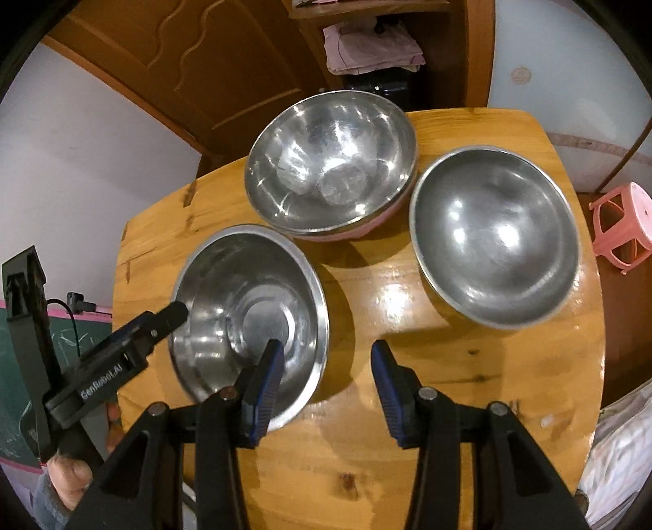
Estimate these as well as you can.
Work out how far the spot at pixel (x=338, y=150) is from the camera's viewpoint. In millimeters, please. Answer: 170 mm
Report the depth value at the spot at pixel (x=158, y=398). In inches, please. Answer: 9.8 in
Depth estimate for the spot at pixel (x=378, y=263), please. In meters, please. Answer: 0.187 m
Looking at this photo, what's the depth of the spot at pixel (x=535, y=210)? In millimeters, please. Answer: 110 mm
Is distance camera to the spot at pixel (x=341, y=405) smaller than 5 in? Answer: No
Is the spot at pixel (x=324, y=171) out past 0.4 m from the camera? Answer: No
